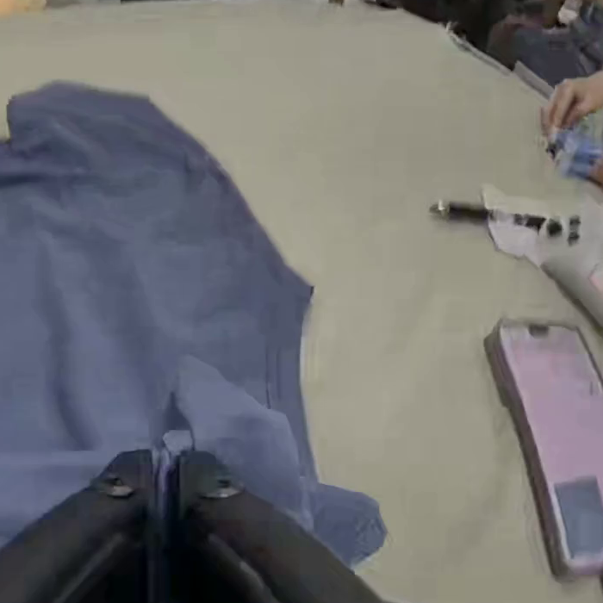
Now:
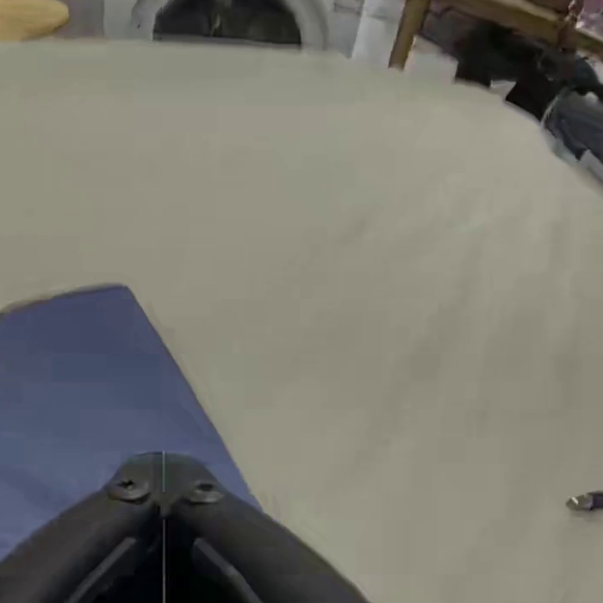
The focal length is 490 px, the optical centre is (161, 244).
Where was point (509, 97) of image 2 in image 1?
[458, 34]
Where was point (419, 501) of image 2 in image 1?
[301, 198]
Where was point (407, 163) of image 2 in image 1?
[315, 52]
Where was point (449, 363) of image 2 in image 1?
[328, 141]
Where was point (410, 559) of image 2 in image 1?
[296, 224]
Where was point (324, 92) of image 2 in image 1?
[255, 19]
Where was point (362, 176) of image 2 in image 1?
[275, 60]
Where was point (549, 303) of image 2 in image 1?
[423, 119]
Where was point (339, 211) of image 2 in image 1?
[254, 77]
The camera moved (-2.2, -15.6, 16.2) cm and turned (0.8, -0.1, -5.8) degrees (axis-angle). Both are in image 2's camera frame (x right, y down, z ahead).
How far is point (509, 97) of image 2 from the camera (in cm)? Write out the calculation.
Same point in image 1: (458, 34)
Lens distortion: too large to triangulate
Estimated depth ≈ 153.4 cm
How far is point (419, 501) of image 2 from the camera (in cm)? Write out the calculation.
Same point in image 1: (301, 198)
Lens distortion: too large to triangulate
Estimated depth ≈ 21.5 cm
